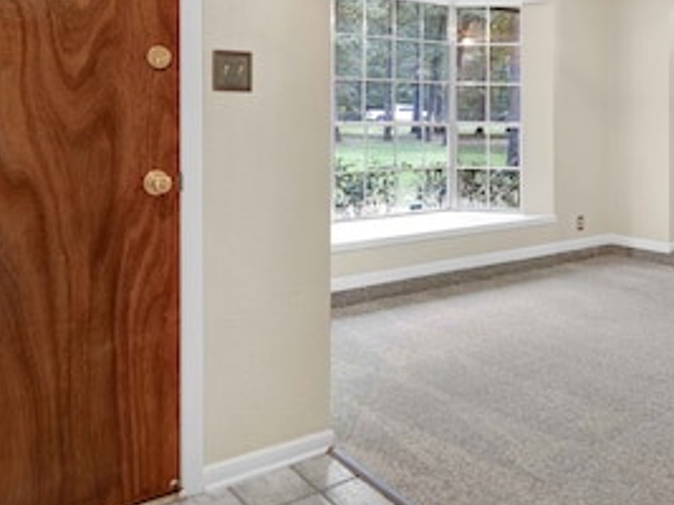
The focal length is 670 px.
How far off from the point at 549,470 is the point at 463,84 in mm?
3680

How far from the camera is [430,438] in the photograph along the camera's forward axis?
2.73 metres

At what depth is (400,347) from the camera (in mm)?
3775

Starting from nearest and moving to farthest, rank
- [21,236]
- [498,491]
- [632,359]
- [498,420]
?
1. [21,236]
2. [498,491]
3. [498,420]
4. [632,359]

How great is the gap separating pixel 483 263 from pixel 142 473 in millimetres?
3533

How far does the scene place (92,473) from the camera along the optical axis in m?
2.15

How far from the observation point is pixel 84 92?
6.40ft

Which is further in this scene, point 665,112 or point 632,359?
point 665,112

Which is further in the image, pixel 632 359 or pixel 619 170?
pixel 619 170

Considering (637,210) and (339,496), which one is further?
(637,210)

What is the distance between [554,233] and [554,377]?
2614 mm

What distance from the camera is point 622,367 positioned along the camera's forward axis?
3.36 meters

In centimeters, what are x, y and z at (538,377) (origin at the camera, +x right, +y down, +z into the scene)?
(99, 58, 328)

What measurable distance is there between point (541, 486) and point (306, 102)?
5.02ft

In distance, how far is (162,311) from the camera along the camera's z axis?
217 cm

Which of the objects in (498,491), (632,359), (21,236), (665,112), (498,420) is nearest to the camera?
(21,236)

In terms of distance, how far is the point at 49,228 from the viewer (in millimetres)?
1971

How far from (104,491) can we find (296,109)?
1291 millimetres

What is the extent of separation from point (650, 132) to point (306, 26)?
436 cm

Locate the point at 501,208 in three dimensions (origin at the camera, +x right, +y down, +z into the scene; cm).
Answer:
(143, -40, 566)

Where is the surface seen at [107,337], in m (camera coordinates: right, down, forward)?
(-0.65, 0.22, 2.10)

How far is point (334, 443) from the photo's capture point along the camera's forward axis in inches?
104

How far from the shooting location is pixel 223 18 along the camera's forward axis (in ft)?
6.96
